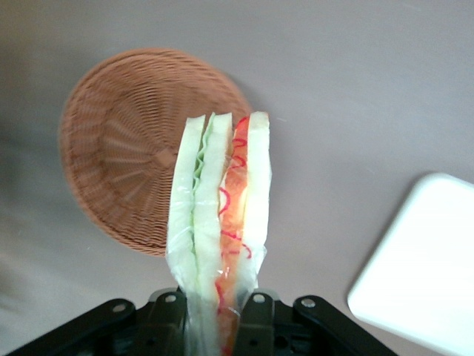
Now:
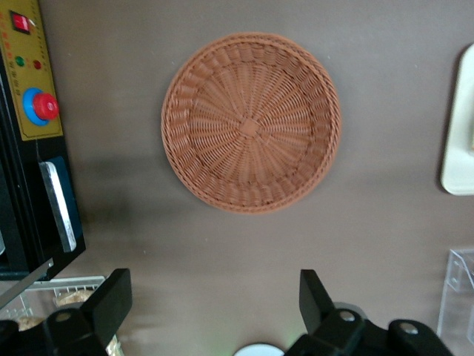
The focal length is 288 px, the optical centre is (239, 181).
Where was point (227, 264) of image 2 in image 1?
[101, 280]
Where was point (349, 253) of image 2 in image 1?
hidden
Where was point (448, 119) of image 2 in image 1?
[383, 240]
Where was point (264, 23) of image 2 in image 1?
[226, 50]
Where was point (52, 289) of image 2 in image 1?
out of view
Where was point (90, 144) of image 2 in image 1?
out of view
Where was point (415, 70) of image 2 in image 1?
[369, 175]
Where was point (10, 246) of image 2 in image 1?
out of view
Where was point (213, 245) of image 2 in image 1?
[93, 256]
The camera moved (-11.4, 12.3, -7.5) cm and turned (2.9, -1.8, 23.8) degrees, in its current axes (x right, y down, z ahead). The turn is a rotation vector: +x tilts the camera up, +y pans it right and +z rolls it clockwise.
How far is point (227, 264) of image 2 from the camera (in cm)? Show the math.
Same point in image 1: (101, 280)
Lens distortion: small
Without the rotation = (101, 280) rotated by (-2.9, 1.8, -23.8) degrees = (164, 341)
Disparity in y = 341 - 264 = 77 px
Pixels from centre = 341 - 181 = 160 px
Depth = (focal length × move down - pixels from centre × move ahead) / disparity = (288 × 12.3 - 160 × (-7.5)) / 77 = (3542.4 - (-1200)) / 77 = 4742.4 / 77 = 61.6 cm
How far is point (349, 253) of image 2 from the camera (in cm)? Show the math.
Same point in image 1: hidden, so can't triangulate
Depth ≈ 58.9 cm
